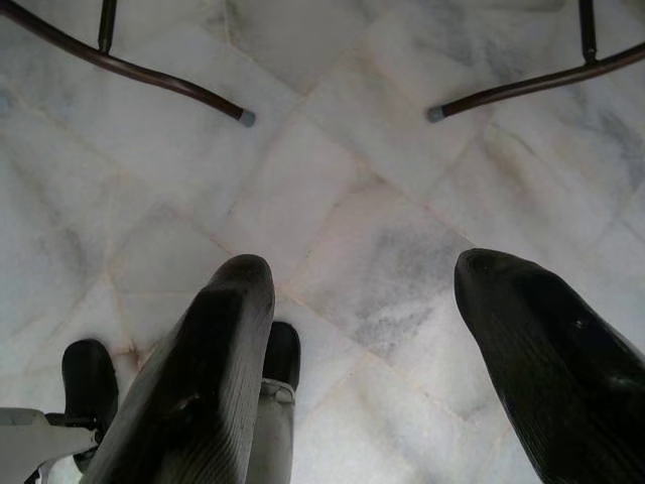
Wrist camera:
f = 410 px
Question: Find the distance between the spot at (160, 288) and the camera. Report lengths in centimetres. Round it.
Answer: About 68 centimetres.

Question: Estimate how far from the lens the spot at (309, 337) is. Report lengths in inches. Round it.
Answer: About 27 inches.

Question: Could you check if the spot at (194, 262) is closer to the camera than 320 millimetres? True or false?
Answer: False.

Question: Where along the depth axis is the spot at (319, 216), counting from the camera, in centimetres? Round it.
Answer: About 71 centimetres.

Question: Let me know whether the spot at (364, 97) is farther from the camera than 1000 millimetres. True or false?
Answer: False.

